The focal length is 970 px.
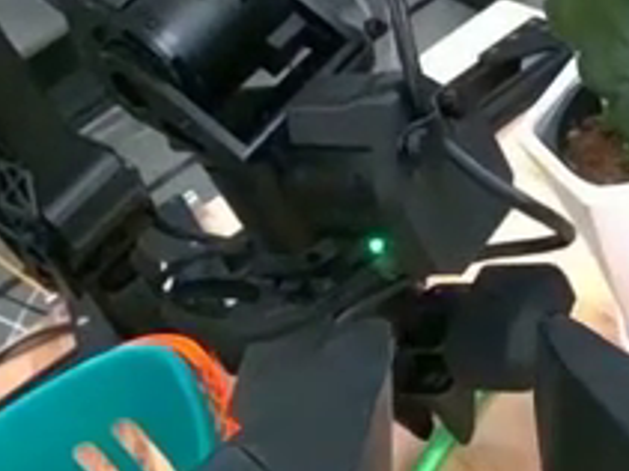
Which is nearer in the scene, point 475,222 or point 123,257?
point 475,222

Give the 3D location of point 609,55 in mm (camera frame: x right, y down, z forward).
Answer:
(120, -73, 383)

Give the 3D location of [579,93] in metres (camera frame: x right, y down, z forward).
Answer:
(0.125, -0.067, 0.444)

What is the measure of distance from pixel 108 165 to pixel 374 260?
0.281 meters

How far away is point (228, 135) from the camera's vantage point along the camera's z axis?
39.6cm

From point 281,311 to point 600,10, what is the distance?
20.0 cm

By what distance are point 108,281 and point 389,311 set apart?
0.280 m

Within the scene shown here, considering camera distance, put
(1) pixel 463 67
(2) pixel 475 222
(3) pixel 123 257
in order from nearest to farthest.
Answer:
(2) pixel 475 222 < (3) pixel 123 257 < (1) pixel 463 67

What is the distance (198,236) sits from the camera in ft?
2.279

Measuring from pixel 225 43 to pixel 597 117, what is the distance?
0.568 feet

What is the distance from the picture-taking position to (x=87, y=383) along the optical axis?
562mm

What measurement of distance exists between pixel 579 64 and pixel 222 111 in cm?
15.0

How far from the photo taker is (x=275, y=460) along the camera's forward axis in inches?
2.82

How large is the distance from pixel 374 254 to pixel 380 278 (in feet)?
0.043

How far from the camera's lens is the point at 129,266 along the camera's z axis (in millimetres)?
665

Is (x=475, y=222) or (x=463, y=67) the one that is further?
(x=463, y=67)

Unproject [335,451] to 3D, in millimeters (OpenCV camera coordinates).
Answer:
(2, 16, 73)

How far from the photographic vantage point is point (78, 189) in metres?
0.626

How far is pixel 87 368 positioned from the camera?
56.0 cm

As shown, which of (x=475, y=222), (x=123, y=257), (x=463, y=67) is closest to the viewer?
(x=475, y=222)

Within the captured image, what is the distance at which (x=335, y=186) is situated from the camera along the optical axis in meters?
0.389

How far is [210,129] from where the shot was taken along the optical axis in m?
0.395
